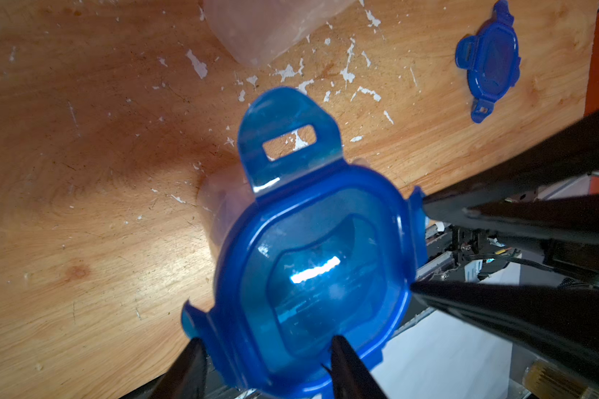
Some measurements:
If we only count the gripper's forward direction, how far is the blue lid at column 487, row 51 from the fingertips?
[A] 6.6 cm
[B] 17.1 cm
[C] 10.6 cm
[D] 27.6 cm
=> D
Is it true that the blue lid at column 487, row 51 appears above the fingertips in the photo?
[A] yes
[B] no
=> A
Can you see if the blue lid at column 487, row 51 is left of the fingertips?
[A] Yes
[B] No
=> B
